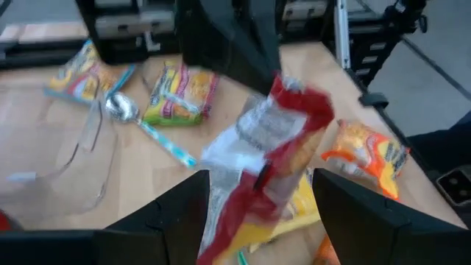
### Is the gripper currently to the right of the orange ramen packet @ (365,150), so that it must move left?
no

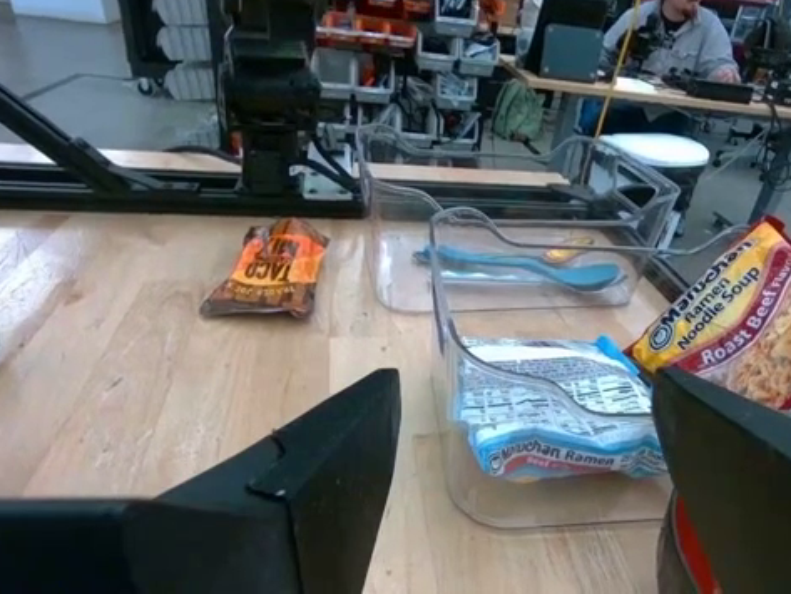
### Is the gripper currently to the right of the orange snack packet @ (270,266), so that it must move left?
yes

